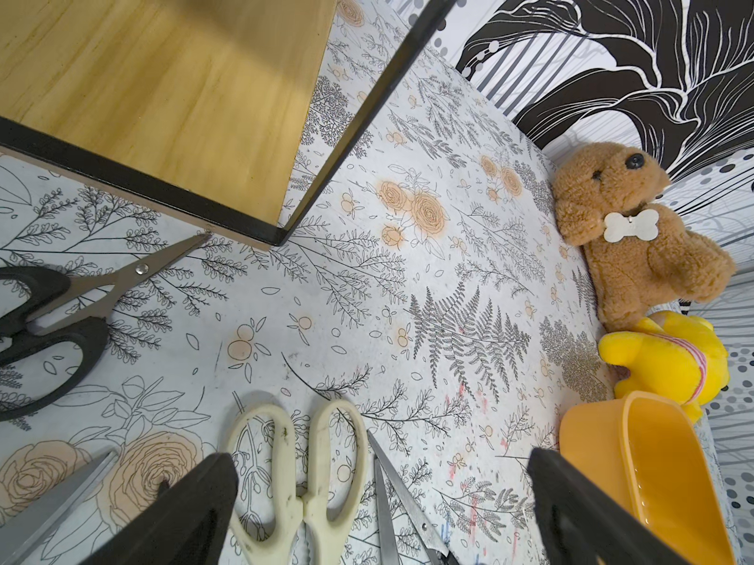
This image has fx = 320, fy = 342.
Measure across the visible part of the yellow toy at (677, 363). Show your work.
Physical size ≈ 16.9 cm
Edges: (600, 340), (728, 379)
Size in the image = sqrt((728 - 600)^2 + (379 - 340)^2) = 134 px
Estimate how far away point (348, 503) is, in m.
0.187
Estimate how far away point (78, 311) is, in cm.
14.7
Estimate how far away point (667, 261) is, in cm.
37.4
